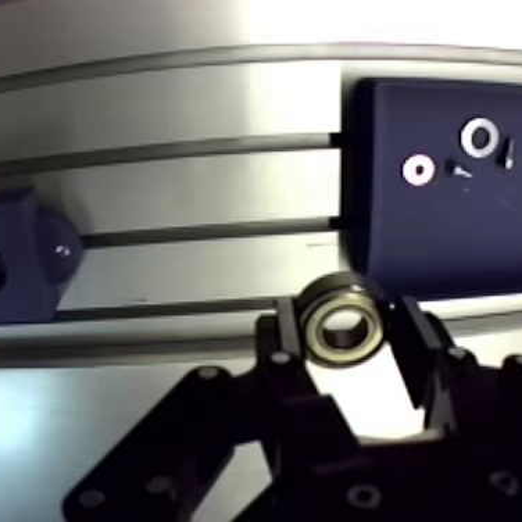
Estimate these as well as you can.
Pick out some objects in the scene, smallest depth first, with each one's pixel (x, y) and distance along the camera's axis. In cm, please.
1. metal washer: [471, 127], 27.6 cm
2. metal washer: [418, 170], 29.0 cm

